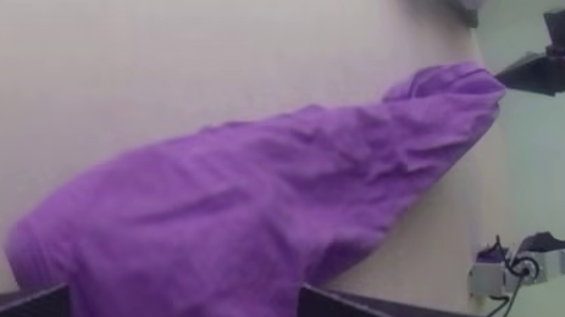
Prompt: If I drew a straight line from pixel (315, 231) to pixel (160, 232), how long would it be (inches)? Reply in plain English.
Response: Roughly 4.1 inches in a straight line.

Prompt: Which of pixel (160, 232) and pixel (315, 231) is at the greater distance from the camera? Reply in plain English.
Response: Pixel (315, 231), it's more distant.

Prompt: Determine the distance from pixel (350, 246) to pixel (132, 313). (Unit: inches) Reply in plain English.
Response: I get 6.7 inches.

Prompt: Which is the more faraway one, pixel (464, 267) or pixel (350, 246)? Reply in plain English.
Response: I think pixel (464, 267).

